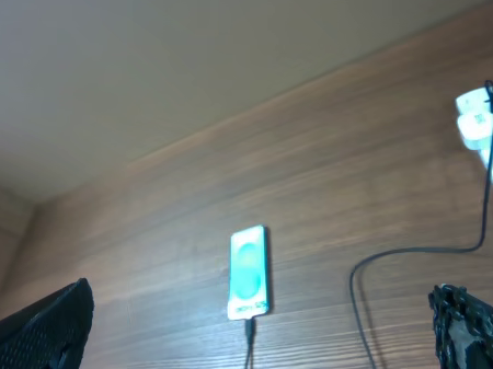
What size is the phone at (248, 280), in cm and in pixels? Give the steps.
Real size ≈ 14.4 cm
Edges: (248, 229), (248, 318)
Apparent size = 318 - 229 = 89 px
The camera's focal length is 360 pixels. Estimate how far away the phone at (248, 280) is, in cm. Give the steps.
Depth = focal length * real size / apparent size = 360 * 14.4 / 89 = 58.2 cm
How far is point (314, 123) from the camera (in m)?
0.68
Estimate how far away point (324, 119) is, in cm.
67.7
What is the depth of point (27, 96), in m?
0.77
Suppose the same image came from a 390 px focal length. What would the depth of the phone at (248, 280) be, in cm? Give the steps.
Depth = focal length * real size / apparent size = 390 * 14.4 / 89 = 63.1 cm
